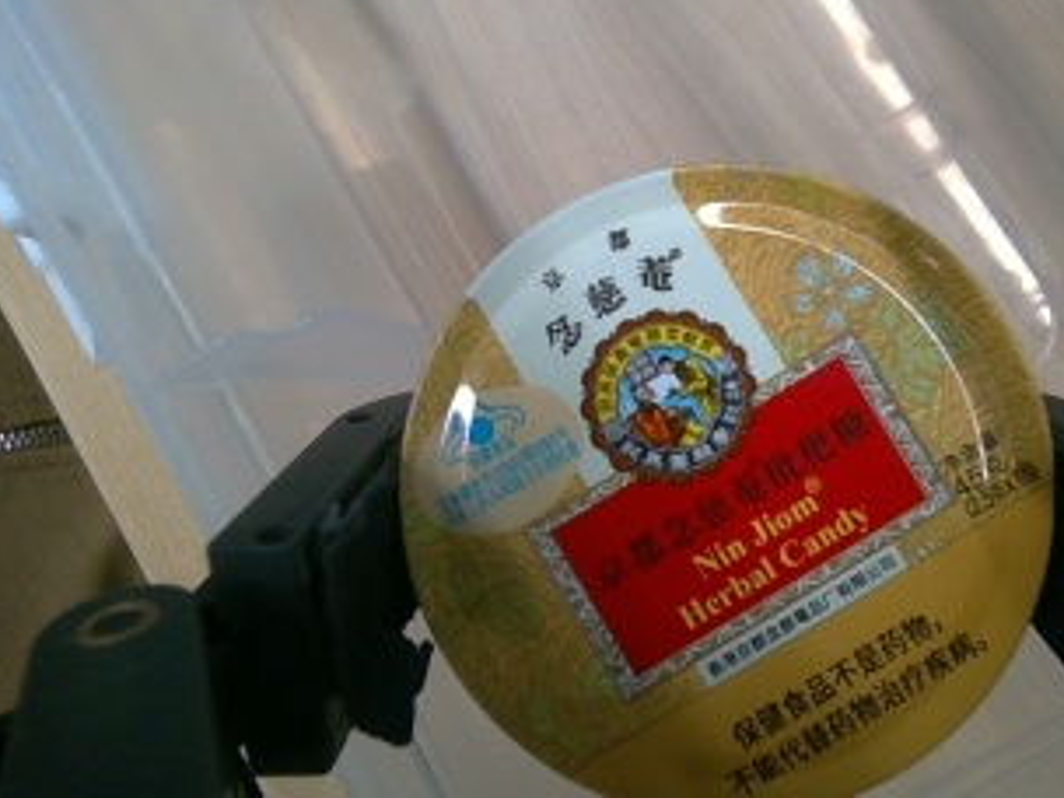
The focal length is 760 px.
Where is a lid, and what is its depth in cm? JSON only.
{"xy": [729, 442], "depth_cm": 7.5}
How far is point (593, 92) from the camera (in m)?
0.191
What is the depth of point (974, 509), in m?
0.075
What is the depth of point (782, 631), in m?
0.075
